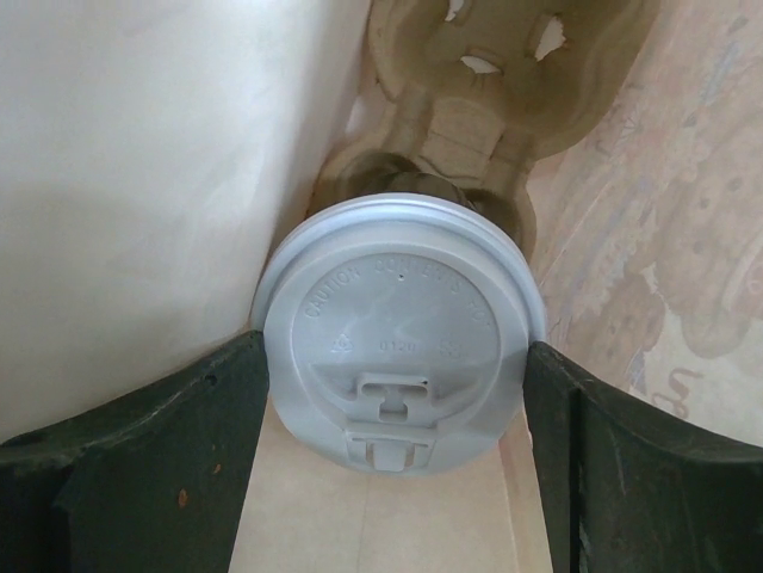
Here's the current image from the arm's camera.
From the image, the width of the takeout coffee cup is estimated at 7.6 cm.
The distance between the camera and the takeout coffee cup comes out to 13.9 cm.
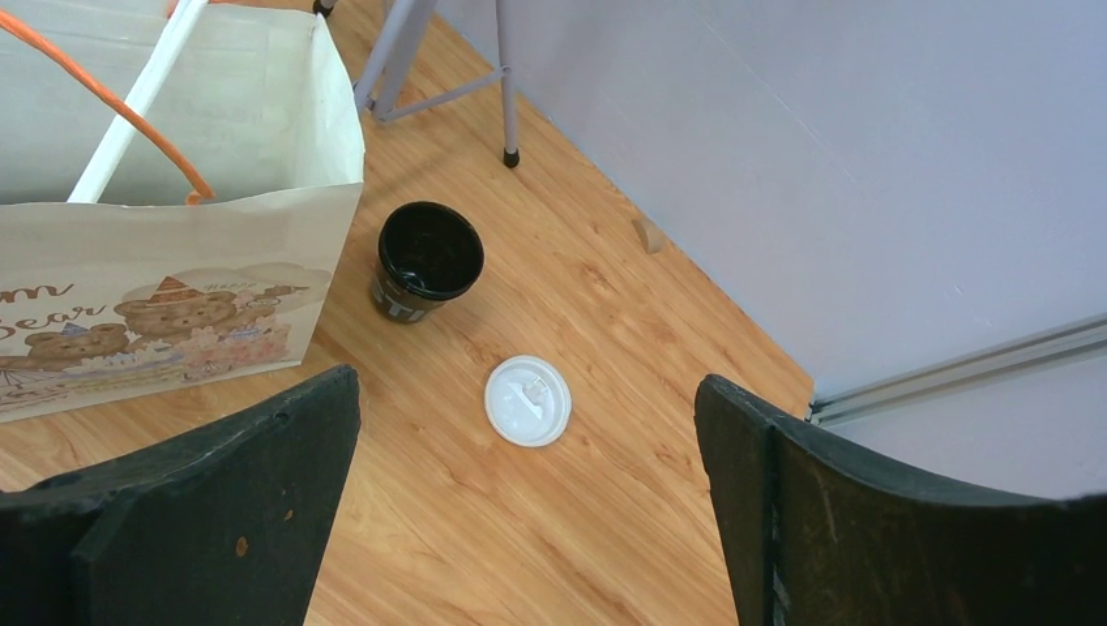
From the image, the width of the round white lid is estimated at 9.3 cm.
The distance between the camera and the round white lid comes out to 57.2 cm.
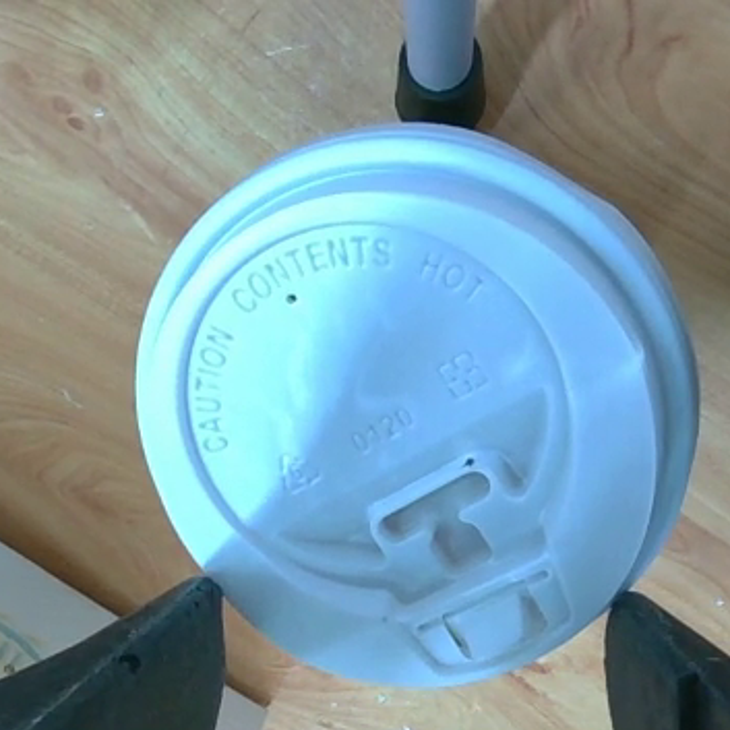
From the image, the width of the white lid is estimated at 8.4 cm.
The distance between the camera and the white lid comes out to 12.9 cm.
